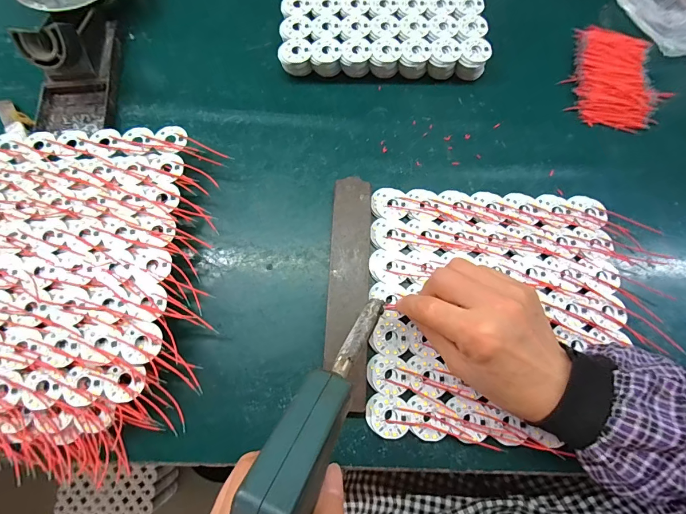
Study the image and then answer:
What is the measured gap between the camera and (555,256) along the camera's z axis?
323mm

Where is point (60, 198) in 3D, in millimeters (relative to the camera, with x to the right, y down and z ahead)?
(-247, -51, 315)

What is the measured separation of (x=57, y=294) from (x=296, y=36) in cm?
32.5

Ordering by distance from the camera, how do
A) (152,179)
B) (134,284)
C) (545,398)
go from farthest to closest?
(152,179), (134,284), (545,398)

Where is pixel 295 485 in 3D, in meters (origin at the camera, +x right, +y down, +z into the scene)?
(-0.021, 0.102, 0.161)

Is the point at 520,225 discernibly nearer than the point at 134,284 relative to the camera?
No

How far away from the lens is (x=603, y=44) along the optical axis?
0.388 metres

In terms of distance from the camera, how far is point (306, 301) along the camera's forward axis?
31.9cm

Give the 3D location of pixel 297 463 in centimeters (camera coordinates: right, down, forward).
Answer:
(-2.1, 9.6, 16.8)

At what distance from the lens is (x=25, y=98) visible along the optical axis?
1.238 ft

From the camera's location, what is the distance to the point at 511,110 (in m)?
0.378

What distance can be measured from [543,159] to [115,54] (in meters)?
0.460

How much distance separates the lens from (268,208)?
346 millimetres

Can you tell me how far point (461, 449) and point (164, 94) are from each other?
44.1 centimetres

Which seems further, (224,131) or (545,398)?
(224,131)

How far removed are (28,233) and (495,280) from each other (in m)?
0.377

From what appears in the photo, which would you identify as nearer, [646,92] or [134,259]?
[134,259]

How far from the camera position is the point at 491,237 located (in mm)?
330

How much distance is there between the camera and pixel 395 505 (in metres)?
0.362

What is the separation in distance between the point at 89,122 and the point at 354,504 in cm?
48.5

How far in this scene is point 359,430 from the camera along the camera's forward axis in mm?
288

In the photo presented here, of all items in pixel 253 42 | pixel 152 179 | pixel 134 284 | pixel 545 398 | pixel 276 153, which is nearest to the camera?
pixel 545 398

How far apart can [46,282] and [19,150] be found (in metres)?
0.138
